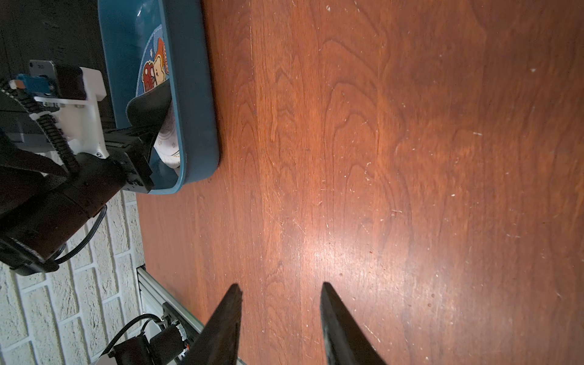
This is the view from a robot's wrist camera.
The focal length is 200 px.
From the camera, how far is the surface at (342, 94)?
Answer:
~191 mm
camera to the surface at (254, 252) distance pls
Answer:
~304 mm
Tell me the distance from the viewpoint to the surface at (398, 230).
Answer:
~178 mm
